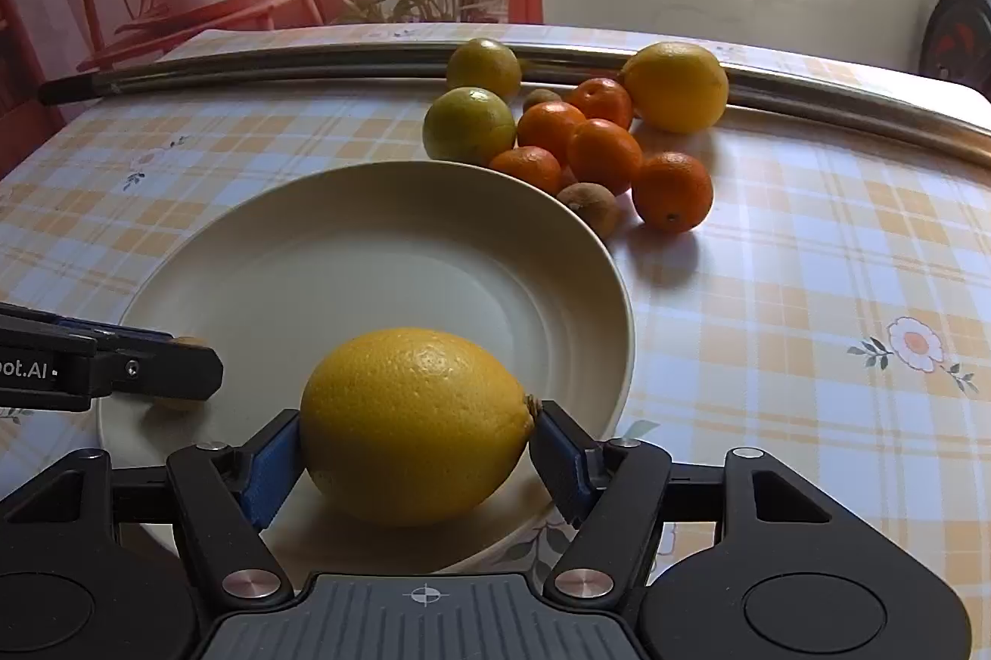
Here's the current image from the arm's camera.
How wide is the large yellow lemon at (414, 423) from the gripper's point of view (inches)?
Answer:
Approximately 2.1 inches.
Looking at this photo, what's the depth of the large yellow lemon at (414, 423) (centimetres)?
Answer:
It's roughly 11.6 centimetres from the lens.
